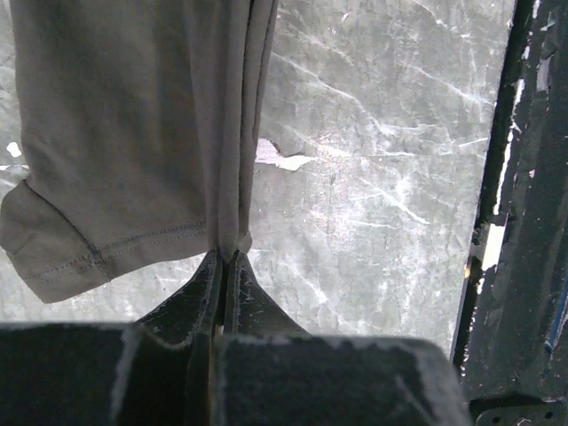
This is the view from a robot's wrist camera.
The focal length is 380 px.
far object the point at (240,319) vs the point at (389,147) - the point at (389,147)
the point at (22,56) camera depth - 16.0 centimeters
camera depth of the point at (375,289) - 24.2 centimeters
